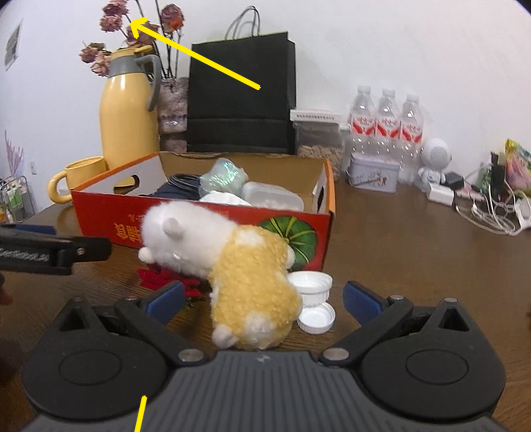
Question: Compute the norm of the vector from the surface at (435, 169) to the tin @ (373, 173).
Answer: About 0.197 m, straight-line.

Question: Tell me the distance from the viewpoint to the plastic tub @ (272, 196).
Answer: Roughly 0.277 m from the viewpoint.

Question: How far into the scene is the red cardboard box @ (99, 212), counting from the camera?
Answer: That's 0.252 m.

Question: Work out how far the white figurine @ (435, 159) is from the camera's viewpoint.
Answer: 0.471 m, roughly.

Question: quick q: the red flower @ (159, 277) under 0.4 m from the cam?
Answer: Yes.

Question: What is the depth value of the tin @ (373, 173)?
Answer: I'd say 0.465 m.

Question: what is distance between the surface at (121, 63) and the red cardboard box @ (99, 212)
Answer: approx 0.367 m

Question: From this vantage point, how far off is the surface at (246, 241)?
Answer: 0.172 m.

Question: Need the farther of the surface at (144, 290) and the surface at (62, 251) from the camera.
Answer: I'd go with the surface at (144, 290).

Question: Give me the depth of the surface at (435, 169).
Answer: 0.487 m or so.

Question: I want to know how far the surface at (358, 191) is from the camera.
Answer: That's 0.465 m.

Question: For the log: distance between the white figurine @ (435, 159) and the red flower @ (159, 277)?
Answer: Looks like 0.597 m.

